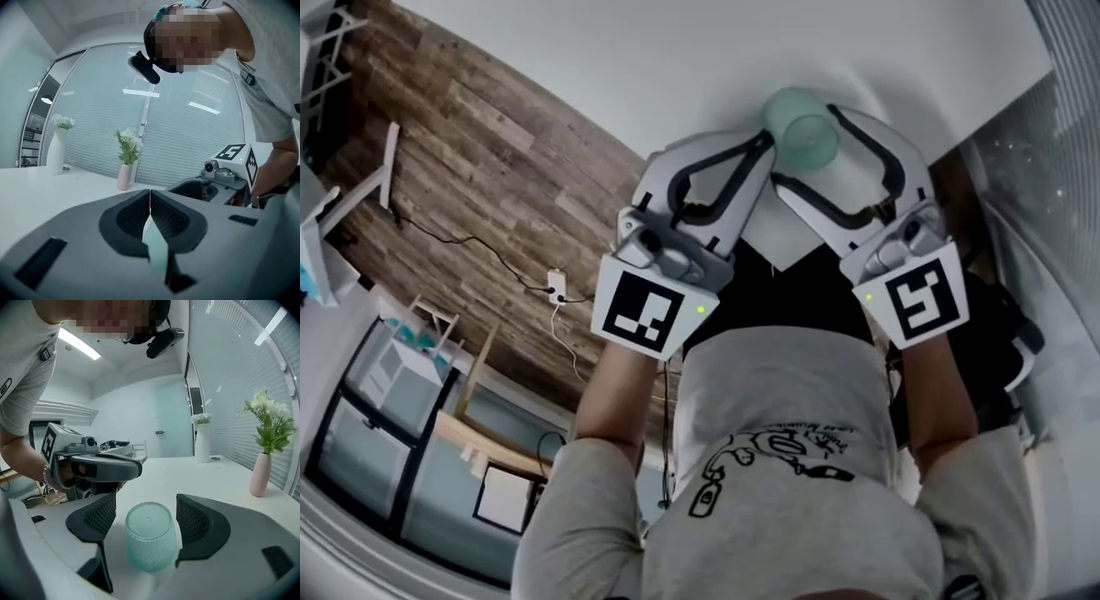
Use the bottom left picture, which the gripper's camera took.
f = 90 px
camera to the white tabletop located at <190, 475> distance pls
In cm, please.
37.9 cm
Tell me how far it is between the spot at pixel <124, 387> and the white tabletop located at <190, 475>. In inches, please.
111.0 in
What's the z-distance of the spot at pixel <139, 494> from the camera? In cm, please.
28.2 cm
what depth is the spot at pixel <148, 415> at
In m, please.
2.183 m
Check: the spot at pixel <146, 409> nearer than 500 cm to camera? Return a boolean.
true
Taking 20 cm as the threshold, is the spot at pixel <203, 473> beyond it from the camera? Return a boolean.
true
